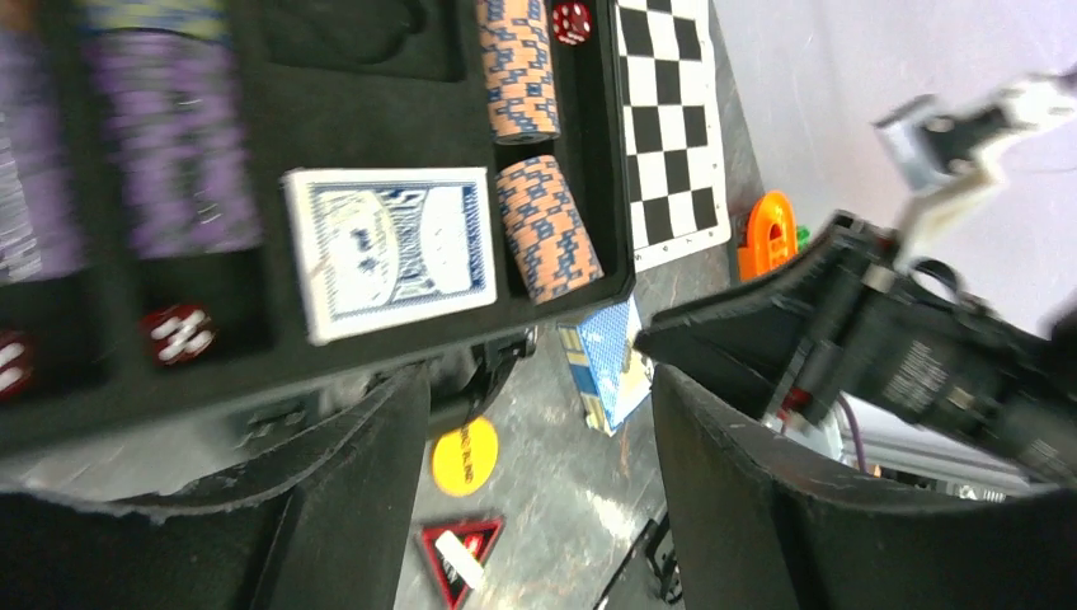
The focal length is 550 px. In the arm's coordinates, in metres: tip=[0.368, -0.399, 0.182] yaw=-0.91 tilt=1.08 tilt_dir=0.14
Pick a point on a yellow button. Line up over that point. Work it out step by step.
Yellow button: pixel (465, 450)
Spot straight below the gripper: (363, 349)
Gap right in the image ≈ 0.089 m
Gap up in the image ≈ -0.071 m
Image right, in the arm's axes = (cos(yaw), sin(yaw)) = (cos(-0.91), sin(-0.91)) = (0.614, -0.790)
Image up, in the arm's axes = (-sin(yaw), cos(yaw)) = (0.790, 0.614)
Move = gap right × image right + gap up × image up = 0.089 × (0.614, -0.790) + (-0.071) × (0.790, 0.614) = (-0.001, -0.114) m
Goal = tip + move = (0.368, -0.399) + (-0.001, -0.114) = (0.367, -0.513) m
Length of the move = √((-0.001)² + (-0.114)²) = 0.114 m
Already lined up (within 0.02 m)? 0.114 ≥ 0.02, so no
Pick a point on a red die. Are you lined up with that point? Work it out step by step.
Red die: pixel (177, 327)
Spot straight below the gripper: (363, 349)
Gap right in the image ≈ -0.066 m
Gap up in the image ≈ 0.012 m
Image right, in the arm's axes = (cos(yaw), sin(yaw)) = (cos(-0.91), sin(-0.91)) = (0.614, -0.790)
Image up, in the arm's axes = (-sin(yaw), cos(yaw)) = (0.790, 0.614)
Move = gap right × image right + gap up × image up = -0.066 × (0.614, -0.790) + 0.012 × (0.790, 0.614) = (-0.031, 0.060) m
Goal = tip + move = (0.368, -0.399) + (-0.031, 0.060) = (0.337, -0.339) m
Length of the move = √((-0.031)² + 0.060²) = 0.068 m
Lined up (within 0.02 m)? 0.068 ≥ 0.02, so no
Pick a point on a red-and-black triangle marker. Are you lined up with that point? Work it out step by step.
Red-and-black triangle marker: pixel (476, 533)
Spot straight below the gripper: (363, 349)
Gap right in the image ≈ 0.098 m
Gap up in the image ≈ -0.125 m
Image right, in the arm's axes = (cos(yaw), sin(yaw)) = (cos(-0.91), sin(-0.91)) = (0.614, -0.790)
Image up, in the arm's axes = (-sin(yaw), cos(yaw)) = (0.790, 0.614)
Move = gap right × image right + gap up × image up = 0.098 × (0.614, -0.790) + (-0.125) × (0.790, 0.614) = (-0.039, -0.154) m
Goal = tip + move = (0.368, -0.399) + (-0.039, -0.154) = (0.329, -0.553) m
Length of the move = √((-0.039)² + (-0.154)²) = 0.159 m
Lined up (within 0.02 m)? 0.159 ≥ 0.02, so no
